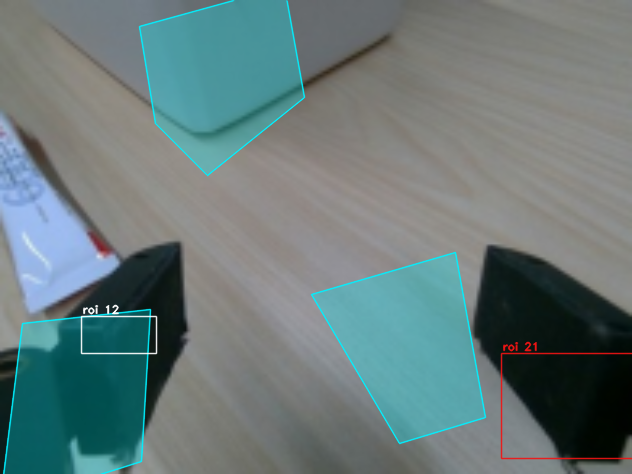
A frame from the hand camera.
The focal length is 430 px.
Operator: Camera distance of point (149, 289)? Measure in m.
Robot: 0.075
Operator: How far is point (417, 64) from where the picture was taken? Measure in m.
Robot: 0.257
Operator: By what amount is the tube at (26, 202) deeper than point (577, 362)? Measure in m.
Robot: 0.093
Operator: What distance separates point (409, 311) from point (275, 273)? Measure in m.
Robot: 0.051
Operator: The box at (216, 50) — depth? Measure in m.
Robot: 0.180
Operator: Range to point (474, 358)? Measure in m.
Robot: 0.144
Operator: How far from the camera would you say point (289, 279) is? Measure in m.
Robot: 0.162
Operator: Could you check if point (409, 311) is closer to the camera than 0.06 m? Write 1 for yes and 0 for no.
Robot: 0
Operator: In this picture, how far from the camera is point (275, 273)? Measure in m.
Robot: 0.164
